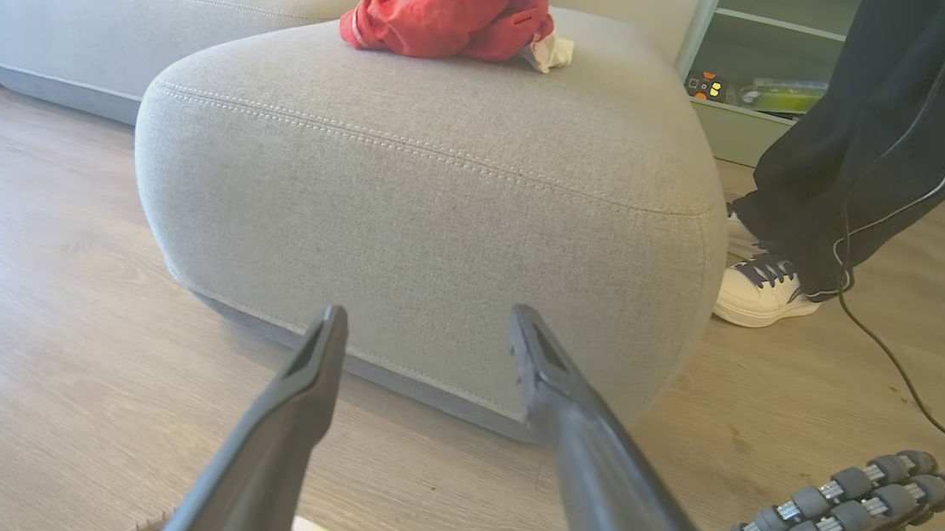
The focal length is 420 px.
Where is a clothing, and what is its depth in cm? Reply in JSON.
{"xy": [443, 14], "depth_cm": 36.5}
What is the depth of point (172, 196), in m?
0.403
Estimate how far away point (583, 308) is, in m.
0.307
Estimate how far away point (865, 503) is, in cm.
28.6
